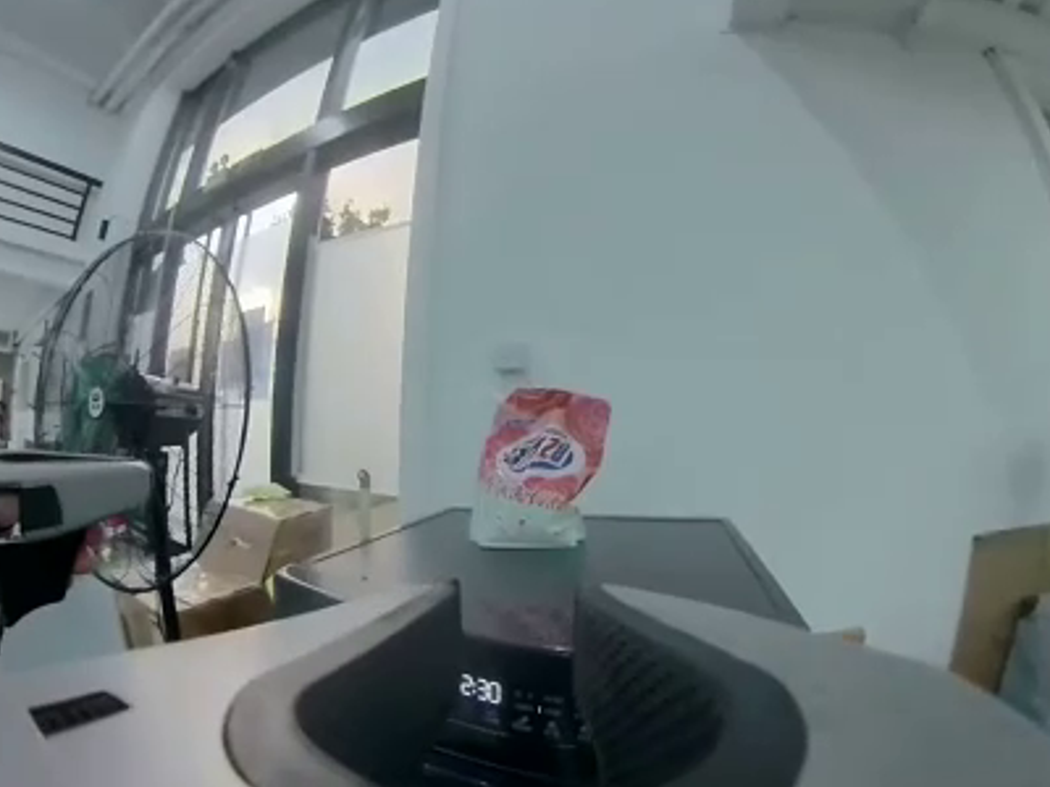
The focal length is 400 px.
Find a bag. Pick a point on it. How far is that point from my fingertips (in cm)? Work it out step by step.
Where the fingertips would meet: at (489, 578), depth: about 10.7 cm
Bag: at (544, 447), depth: about 64.8 cm
Ahead = object depth - fingertip depth = 64.8 - 10.7 = 54.1 cm
Right of the fingertips: about 5.6 cm
Down from the fingertips: about 4.0 cm
Total distance = sqrt(ahead^2 + right^2 + down^2) = sqrt(54.1^2 + 5.6^2 + 4.0^2) = 54.5 cm
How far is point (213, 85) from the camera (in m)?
2.920
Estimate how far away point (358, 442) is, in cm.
177.8
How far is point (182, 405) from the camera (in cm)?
76.8
